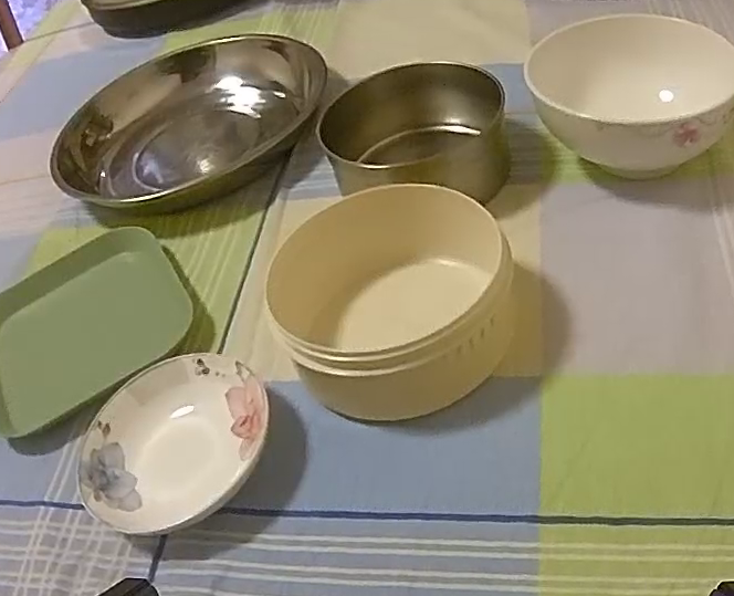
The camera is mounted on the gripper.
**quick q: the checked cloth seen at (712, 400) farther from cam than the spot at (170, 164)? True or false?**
false

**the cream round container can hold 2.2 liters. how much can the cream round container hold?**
2.2 liters

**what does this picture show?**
several empty bowls and dishes, some metal, some plastic and some with flower patterns, sitting on a colorful checked cloth.

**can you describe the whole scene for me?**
a handful of empty containers are spread out on a checked cloth in blue, green, cream and grey. there are shiny metal dishes at the back, a cream round container in the middle, a green tray on the left, and two white bowls with floral designs. dark gripper tips just peek in at the bottom edge.

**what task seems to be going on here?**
it's not certain, but a gripper may be about to pick up or sort the dishes.

